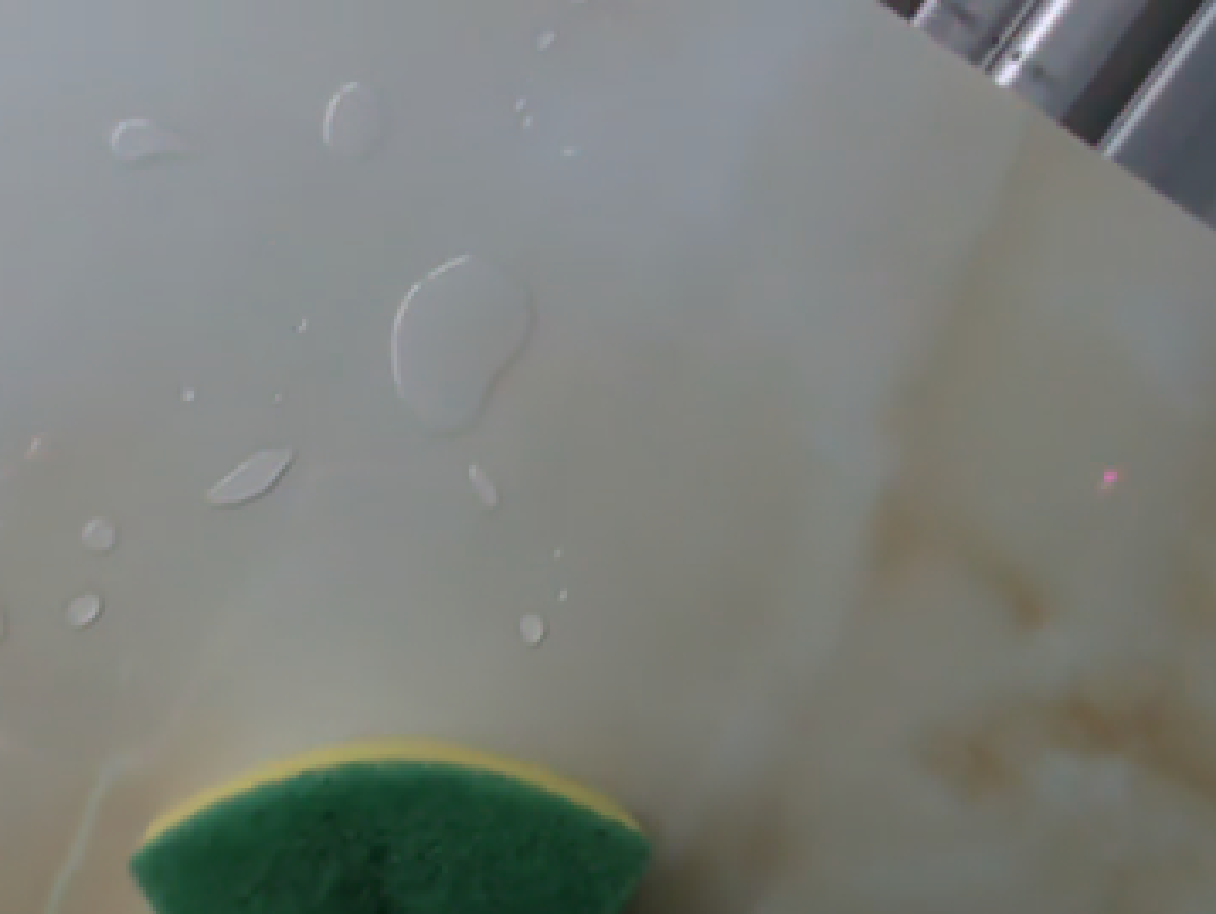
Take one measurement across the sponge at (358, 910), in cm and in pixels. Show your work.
True size ≈ 5.5 cm
Edge pixels: (157, 910), (619, 910)
Size in pixels = 619 - 157 = 462 px
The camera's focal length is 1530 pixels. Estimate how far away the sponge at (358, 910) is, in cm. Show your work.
Depth = focal length * true size / size in pixels = 1530 * 5.5 / 462 = 18.2 cm
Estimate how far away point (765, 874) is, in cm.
26.9
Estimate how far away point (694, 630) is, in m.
0.265
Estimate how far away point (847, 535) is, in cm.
26.6
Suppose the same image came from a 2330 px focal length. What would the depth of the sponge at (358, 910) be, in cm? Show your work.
Depth = focal length * true size / size in pixels = 2330 * 5.5 / 462 = 27.7 cm
